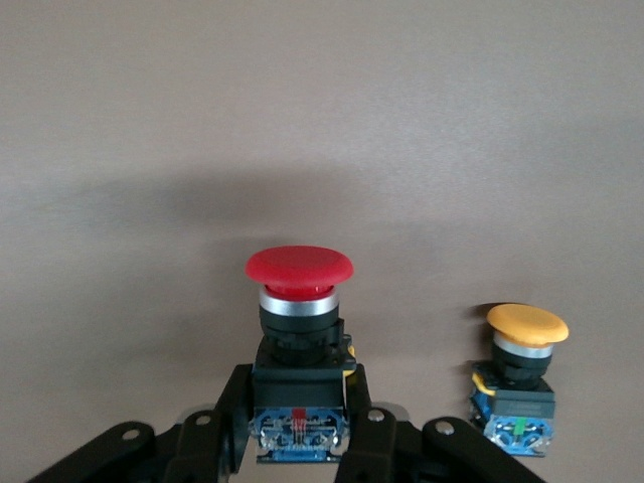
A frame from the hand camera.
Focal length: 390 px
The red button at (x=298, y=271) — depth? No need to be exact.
0.14 m

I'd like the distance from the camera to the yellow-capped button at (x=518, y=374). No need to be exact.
0.20 m

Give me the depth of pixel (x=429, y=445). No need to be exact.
0.11 m

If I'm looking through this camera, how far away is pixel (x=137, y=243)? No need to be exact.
0.22 m

